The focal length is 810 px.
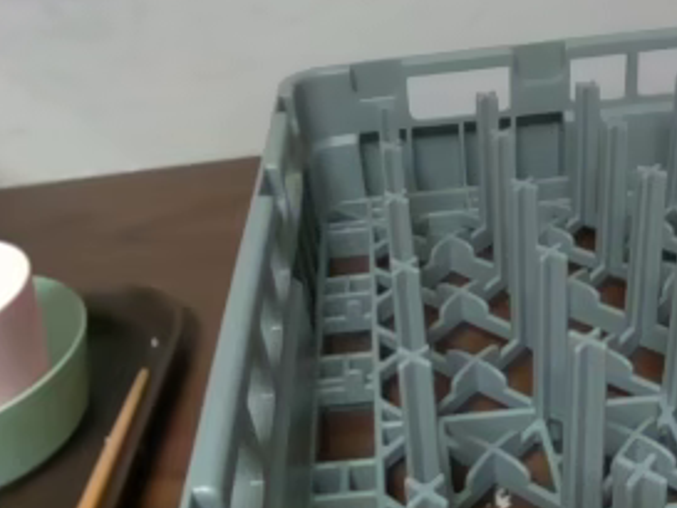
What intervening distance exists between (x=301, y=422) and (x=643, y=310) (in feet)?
0.542

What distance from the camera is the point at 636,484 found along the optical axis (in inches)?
8.03

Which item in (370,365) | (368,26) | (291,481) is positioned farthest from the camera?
(368,26)

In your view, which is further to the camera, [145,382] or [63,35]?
[63,35]

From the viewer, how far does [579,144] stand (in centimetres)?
45.6

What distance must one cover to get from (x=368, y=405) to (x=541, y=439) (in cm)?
7.6

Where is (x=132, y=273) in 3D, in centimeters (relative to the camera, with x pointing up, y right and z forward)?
(-1.2, -12.3, 49.1)

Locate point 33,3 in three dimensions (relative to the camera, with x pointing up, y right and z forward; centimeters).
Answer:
(17.2, -20.8, 56.2)

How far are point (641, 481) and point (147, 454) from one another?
0.219 metres

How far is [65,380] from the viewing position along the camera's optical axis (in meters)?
0.348

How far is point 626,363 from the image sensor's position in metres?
0.340

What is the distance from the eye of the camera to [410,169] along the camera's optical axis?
0.491 m

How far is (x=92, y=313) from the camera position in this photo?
0.451m

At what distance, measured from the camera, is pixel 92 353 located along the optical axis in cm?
41.9

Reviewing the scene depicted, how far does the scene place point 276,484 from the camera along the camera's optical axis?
0.827 ft

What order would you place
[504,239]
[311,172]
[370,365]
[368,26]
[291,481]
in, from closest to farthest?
[291,481] < [370,365] < [504,239] < [311,172] < [368,26]

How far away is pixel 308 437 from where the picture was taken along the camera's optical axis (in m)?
0.314

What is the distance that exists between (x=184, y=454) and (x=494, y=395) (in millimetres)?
134

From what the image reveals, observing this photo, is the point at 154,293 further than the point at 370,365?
Yes

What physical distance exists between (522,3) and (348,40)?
126 mm

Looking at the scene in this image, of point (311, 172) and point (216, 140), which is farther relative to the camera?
point (216, 140)

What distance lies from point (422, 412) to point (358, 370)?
9.5cm

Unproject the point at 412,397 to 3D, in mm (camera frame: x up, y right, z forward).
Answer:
(-48, 25, 266)
